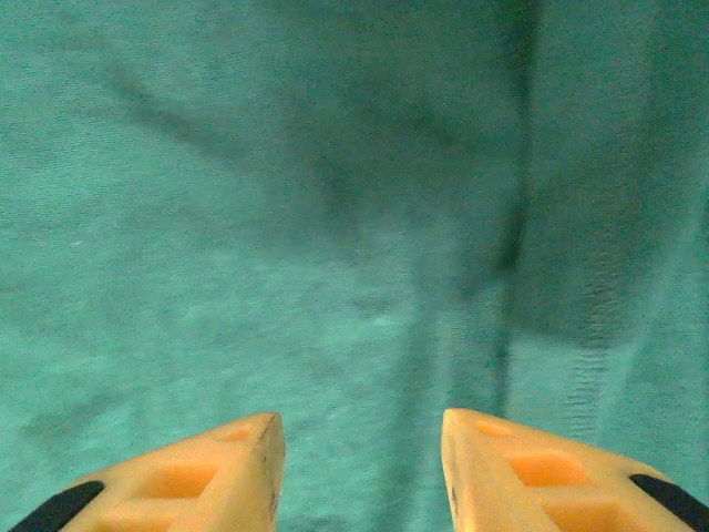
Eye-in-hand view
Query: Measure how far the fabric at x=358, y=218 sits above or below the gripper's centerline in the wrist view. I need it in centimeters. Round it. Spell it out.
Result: up three centimetres
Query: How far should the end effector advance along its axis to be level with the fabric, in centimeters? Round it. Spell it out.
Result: five centimetres
